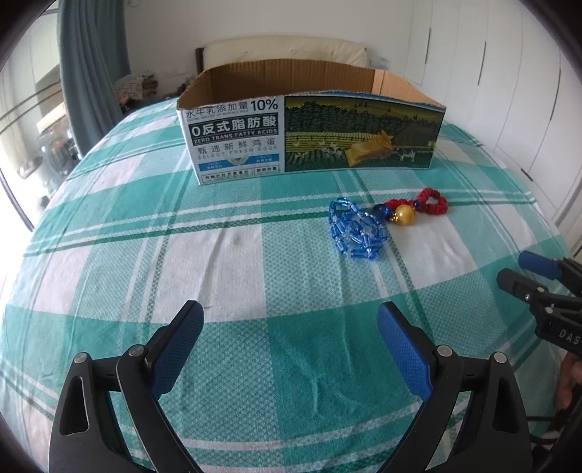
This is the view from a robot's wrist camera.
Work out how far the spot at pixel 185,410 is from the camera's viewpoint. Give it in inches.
3.3in
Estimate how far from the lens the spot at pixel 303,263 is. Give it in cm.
14.8cm
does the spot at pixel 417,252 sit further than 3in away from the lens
yes
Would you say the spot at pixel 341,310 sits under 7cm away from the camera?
no
